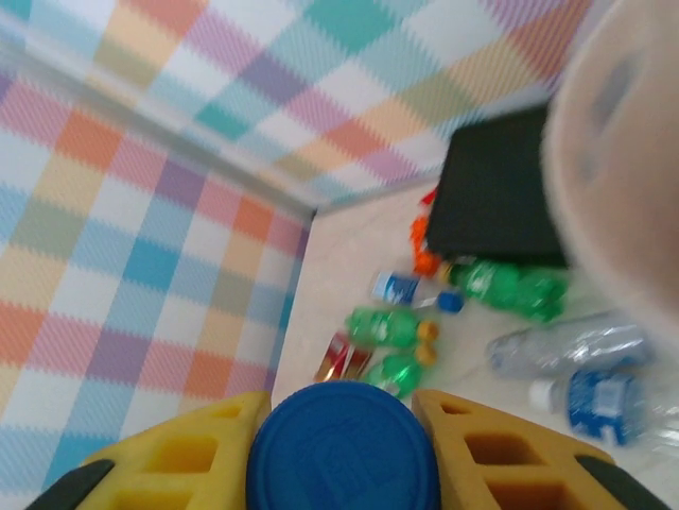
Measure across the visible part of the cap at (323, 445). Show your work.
Actual size ≈ 3.0 cm
Edge pixels: (251, 445), (431, 445)
Size in the image = 431 − 251 = 180 px
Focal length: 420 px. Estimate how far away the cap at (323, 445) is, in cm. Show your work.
Distance from the camera = focal length × actual size ÷ size in the image = 420 × 3.0 ÷ 180 = 7.0 cm
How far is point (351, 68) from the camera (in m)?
0.580
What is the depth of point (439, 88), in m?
0.580
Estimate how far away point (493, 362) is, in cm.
47.8
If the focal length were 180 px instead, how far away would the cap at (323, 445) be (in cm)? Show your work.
Distance from the camera = focal length × actual size ÷ size in the image = 180 × 3.0 ÷ 180 = 3.0 cm
